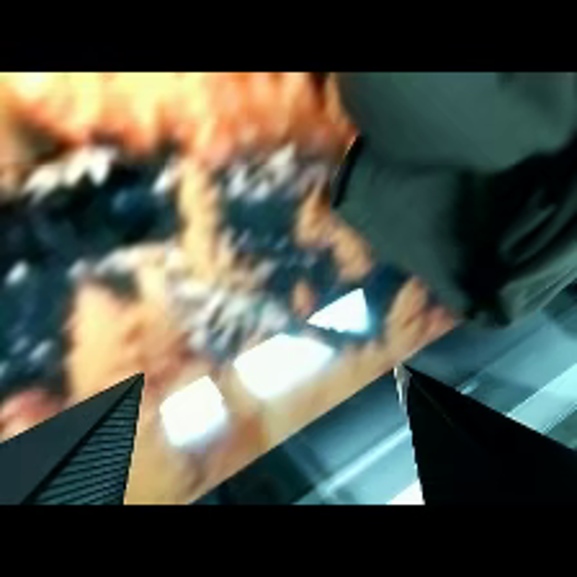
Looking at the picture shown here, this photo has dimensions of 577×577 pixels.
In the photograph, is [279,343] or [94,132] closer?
[94,132]

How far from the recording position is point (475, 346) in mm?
359

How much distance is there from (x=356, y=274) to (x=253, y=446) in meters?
0.099

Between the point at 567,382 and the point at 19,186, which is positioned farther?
the point at 567,382

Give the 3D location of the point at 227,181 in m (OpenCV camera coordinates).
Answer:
(-0.016, -0.045, 0.236)

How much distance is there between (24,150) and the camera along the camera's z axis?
19.4 centimetres

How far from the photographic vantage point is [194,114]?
0.218m

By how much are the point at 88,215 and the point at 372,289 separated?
14.3cm

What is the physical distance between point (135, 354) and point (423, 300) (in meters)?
0.153

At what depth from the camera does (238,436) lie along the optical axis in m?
0.298

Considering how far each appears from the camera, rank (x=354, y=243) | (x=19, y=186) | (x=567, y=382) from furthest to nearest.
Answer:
(x=567, y=382)
(x=354, y=243)
(x=19, y=186)

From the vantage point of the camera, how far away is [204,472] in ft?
0.970

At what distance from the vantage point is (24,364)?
8.95 inches

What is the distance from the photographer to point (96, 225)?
0.715 feet

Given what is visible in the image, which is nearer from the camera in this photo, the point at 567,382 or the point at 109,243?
the point at 109,243

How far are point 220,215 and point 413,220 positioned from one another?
97mm

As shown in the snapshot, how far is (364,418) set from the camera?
1.106 ft

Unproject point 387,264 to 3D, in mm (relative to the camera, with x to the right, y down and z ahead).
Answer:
(57, -17, 297)

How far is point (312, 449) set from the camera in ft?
1.075

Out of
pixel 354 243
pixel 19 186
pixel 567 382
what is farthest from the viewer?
pixel 567 382

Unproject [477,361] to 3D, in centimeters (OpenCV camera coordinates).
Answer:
(12.4, 3.8, 36.6)

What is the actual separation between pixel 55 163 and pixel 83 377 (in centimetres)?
8.5

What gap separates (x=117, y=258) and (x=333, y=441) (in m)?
0.166
